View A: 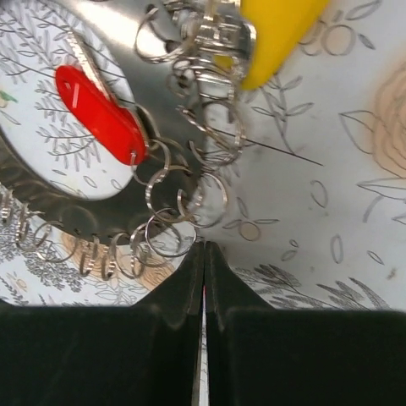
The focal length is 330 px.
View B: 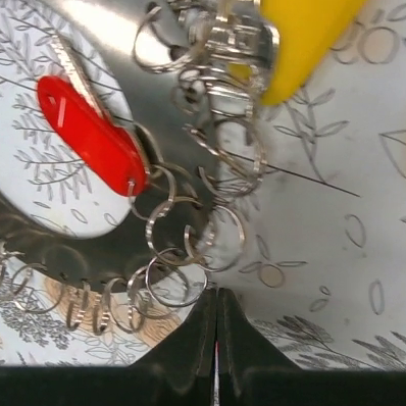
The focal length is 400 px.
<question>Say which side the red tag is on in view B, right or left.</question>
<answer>Left.</answer>
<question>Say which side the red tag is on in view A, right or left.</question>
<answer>Left.</answer>
